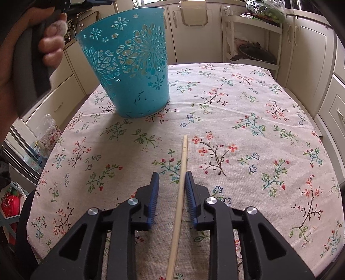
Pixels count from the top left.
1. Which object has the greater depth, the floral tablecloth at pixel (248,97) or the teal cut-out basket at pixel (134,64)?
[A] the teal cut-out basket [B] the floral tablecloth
B
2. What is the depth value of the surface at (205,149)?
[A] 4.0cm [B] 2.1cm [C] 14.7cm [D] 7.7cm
C
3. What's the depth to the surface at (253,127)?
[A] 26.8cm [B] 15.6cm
B
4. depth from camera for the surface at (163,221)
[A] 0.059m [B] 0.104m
B
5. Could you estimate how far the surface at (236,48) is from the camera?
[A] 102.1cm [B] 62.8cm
B
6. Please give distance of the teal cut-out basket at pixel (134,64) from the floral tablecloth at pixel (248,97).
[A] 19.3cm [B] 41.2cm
A
